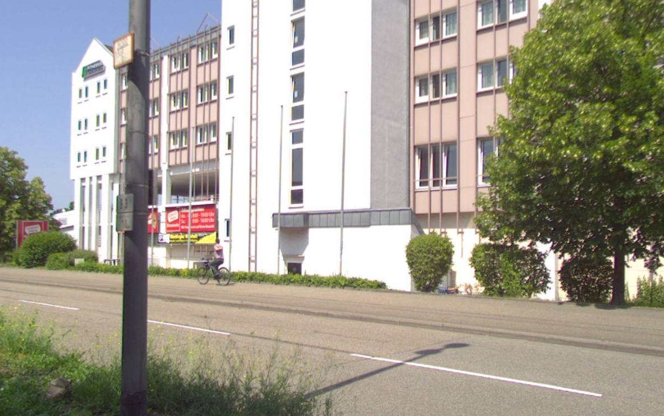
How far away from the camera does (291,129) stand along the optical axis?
29434 millimetres

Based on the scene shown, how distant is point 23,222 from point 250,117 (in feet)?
74.6

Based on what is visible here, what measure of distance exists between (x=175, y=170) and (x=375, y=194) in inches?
835

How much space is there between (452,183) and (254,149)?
1109 cm

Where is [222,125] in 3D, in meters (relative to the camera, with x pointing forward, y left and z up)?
(33.21, 6.59, 4.79)

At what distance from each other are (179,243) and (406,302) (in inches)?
1122

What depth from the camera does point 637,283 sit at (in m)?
22.2

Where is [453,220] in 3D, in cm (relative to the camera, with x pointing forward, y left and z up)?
(2747, -596, -61)

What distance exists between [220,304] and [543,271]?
29.8 feet

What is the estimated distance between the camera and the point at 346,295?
56.8 feet

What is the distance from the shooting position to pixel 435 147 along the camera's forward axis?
91.9 ft

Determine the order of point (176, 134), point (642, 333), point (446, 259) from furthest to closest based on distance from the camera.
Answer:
point (176, 134) > point (446, 259) > point (642, 333)

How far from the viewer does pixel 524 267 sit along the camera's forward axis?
15.8m

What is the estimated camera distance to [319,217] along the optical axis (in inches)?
1097

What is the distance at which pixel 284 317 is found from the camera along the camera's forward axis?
13.1 m

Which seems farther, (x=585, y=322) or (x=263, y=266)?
(x=263, y=266)

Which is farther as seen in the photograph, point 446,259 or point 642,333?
point 446,259

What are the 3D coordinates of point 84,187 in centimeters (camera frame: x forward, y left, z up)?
(5008, 2262, 185)

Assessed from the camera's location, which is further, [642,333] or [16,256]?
[16,256]

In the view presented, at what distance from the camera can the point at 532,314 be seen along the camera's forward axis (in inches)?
505

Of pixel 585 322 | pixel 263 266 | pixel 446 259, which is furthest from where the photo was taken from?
pixel 263 266

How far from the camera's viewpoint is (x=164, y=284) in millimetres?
22598

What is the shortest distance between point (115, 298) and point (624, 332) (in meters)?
14.7
